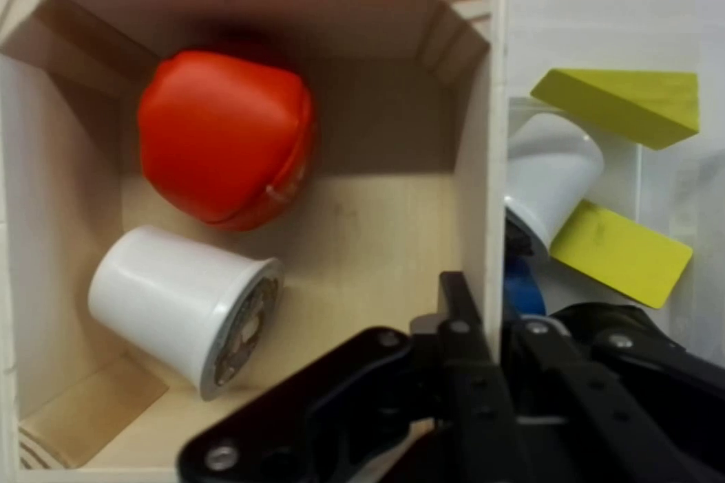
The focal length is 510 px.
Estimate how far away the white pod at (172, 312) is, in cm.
15.3
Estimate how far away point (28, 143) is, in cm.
14.6
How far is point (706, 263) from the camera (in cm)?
24.1
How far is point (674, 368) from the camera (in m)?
0.109
